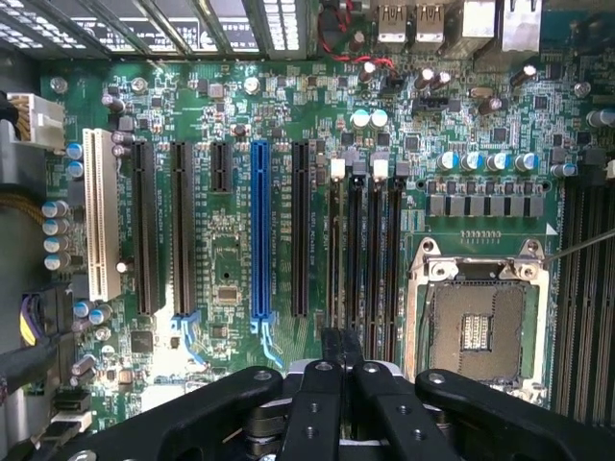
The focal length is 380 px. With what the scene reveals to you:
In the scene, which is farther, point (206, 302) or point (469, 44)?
point (206, 302)

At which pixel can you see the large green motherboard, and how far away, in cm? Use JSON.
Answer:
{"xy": [241, 115], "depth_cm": 19.3}

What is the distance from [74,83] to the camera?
0.191 m

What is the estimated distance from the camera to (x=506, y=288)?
0.656 feet

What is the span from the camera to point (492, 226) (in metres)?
0.198

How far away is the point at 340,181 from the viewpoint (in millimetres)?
190

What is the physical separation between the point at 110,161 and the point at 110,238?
1.51 inches

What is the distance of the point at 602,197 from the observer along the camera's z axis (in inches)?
7.60

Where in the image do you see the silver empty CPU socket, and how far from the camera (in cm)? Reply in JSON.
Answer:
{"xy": [476, 322], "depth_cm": 20.1}

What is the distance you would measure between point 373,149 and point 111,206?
0.136 metres

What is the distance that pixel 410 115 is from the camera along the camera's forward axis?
19.3 cm

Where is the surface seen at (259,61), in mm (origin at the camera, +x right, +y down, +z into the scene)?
(-24, -88, 191)

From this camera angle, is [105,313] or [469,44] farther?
[105,313]

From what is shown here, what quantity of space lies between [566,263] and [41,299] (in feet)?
0.863

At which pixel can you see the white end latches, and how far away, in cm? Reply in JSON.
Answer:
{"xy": [337, 170], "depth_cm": 17.9}

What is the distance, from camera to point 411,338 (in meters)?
0.203

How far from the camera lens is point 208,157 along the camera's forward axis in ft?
0.639

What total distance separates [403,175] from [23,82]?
0.631 feet

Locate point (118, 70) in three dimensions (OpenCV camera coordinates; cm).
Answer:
(-9.6, -8.4, 19.0)
